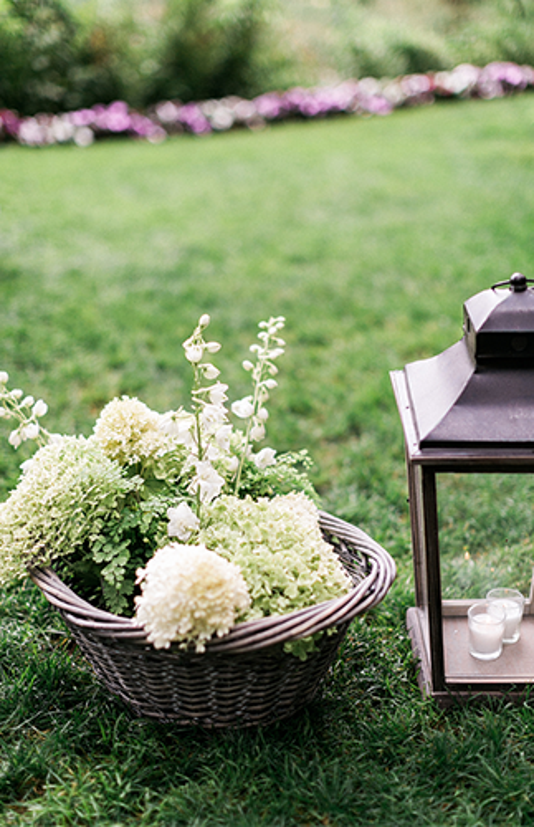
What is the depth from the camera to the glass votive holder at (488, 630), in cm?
212.3
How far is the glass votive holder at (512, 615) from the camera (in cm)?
219.9
